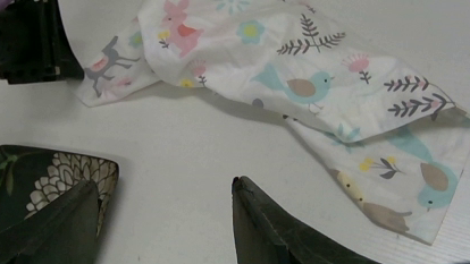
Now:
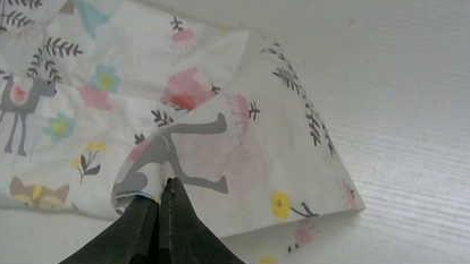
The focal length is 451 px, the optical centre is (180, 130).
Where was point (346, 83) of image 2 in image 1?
[468, 84]
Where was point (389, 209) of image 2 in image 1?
out of view
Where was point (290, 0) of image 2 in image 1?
[413, 22]
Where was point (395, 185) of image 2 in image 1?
out of view
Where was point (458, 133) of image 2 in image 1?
out of view
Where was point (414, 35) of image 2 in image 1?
out of view
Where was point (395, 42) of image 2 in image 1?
out of view
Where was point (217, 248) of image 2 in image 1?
on the gripper
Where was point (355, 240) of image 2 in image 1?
out of view
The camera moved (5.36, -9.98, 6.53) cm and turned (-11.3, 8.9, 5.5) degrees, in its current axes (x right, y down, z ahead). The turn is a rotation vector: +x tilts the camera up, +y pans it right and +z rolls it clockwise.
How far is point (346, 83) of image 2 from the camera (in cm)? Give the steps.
In image 1: (468, 84)
Lens distortion: small
Without the rotation = (468, 84) rotated by (11.3, -8.9, -5.5) degrees = (378, -25)
Shift in y = -25 - 83 = -108 px
Pixels from centre = -25 - 130 = -155 px
Depth = (focal length * move down - pixels from centre * move ahead) / shift = (451 * (-9.98) - (-155) * 6.53) / (-108) = (-4500.98 - (-1012.15)) / (-108) = -3488.83 / (-108) = 32.3 cm
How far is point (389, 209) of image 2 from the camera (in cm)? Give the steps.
In image 1: out of view, so can't triangulate
Estimated depth ≈ 29.2 cm
